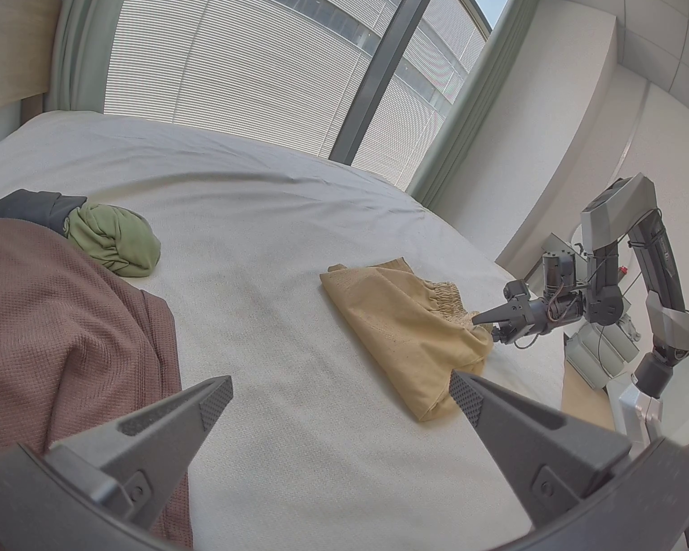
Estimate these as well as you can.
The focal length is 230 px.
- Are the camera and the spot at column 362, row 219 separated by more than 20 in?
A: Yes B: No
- A: Yes
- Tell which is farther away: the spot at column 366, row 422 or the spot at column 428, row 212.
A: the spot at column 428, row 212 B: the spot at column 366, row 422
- A: the spot at column 428, row 212
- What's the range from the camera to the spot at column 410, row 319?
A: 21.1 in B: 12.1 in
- B: 12.1 in
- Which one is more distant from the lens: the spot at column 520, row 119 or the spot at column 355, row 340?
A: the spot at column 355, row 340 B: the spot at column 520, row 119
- B: the spot at column 520, row 119
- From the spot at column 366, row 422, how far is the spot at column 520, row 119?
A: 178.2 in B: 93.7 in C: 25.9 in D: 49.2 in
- B: 93.7 in
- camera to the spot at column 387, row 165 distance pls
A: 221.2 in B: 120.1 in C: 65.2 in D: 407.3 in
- C: 65.2 in
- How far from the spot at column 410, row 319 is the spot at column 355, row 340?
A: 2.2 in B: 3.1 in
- B: 3.1 in
